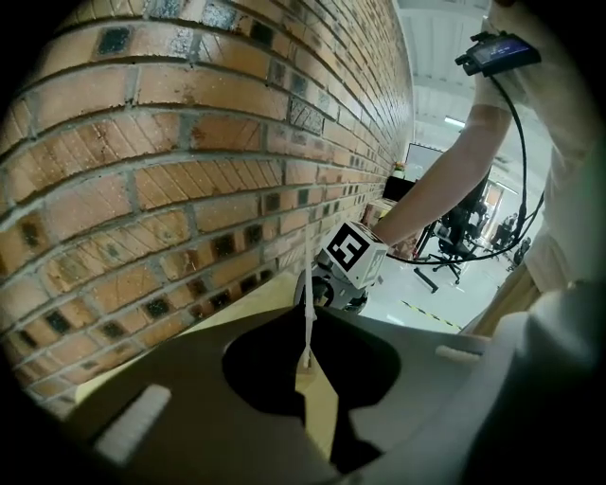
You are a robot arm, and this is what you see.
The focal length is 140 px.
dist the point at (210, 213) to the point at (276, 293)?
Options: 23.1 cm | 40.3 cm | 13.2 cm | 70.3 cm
23.1 cm
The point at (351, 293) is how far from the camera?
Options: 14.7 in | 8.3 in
8.3 in
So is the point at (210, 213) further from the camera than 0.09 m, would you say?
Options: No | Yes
Yes
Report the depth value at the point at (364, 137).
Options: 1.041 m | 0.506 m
0.506 m
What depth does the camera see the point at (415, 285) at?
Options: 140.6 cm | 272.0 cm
140.6 cm
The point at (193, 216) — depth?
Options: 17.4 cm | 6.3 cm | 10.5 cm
17.4 cm
